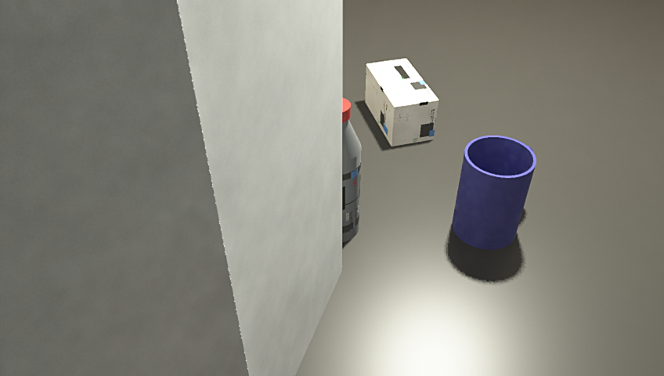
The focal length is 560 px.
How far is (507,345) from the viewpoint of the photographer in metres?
0.557

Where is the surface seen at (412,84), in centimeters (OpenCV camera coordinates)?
(11.5, -14.8, 81.0)

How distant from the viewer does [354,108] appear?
0.890 meters

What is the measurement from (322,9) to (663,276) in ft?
1.606

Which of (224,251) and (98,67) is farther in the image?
(224,251)

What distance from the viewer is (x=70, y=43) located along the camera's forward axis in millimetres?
196

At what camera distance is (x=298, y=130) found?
40.0 cm

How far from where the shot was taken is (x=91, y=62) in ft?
0.672

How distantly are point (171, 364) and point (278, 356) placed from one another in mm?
160

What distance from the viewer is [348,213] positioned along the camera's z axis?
641 mm

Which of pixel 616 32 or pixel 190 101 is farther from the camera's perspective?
pixel 616 32

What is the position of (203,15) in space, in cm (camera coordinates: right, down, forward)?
(-5.7, -7.6, 25.0)

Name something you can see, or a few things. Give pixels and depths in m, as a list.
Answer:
- box (400,102): 0.775 m
- mug (492,194): 0.603 m

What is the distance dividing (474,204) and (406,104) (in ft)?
0.674

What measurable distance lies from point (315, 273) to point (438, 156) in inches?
13.31

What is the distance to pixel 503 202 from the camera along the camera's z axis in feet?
1.995

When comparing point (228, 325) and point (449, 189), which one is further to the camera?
point (449, 189)

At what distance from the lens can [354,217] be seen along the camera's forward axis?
0.652m
